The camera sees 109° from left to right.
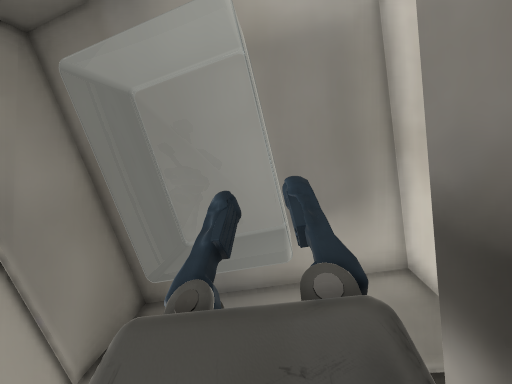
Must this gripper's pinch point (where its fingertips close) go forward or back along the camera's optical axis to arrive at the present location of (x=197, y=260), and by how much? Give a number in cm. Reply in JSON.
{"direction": "back", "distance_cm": 3.8}

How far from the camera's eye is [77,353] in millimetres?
266

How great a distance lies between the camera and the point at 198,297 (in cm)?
6.7

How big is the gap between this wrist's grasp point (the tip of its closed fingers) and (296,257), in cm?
23.9

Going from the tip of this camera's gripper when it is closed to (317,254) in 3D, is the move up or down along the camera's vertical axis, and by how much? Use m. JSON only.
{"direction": "down", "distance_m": 0.020}

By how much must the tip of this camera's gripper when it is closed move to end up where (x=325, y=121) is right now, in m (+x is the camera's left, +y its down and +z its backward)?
(-0.098, -0.107, -0.146)

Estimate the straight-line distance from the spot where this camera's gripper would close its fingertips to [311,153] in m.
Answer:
0.189

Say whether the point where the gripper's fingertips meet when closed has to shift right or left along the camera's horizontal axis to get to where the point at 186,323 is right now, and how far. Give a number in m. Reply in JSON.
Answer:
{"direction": "left", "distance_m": 0.021}

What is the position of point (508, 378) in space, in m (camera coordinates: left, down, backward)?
(-0.089, 0.066, -0.065)

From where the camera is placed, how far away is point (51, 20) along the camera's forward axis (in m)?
0.285

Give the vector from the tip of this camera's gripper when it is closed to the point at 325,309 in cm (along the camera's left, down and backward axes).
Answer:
(-1.2, 2.2, 8.2)

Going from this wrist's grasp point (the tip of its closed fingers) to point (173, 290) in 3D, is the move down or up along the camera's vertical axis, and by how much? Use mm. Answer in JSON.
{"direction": "down", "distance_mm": 36}

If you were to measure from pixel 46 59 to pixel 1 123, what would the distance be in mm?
137

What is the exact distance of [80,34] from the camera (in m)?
0.284

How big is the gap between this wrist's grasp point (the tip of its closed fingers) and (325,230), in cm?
5.3

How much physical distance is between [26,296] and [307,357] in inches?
14.69

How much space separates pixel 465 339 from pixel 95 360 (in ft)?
1.452

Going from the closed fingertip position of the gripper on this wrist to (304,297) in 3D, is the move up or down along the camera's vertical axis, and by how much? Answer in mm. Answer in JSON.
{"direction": "down", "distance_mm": 29}

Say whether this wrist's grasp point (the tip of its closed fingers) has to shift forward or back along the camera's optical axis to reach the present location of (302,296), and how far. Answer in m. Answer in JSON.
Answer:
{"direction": "back", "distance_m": 0.065}

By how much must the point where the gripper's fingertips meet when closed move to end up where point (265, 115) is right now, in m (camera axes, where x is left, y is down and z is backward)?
(-0.011, -0.119, -0.154)
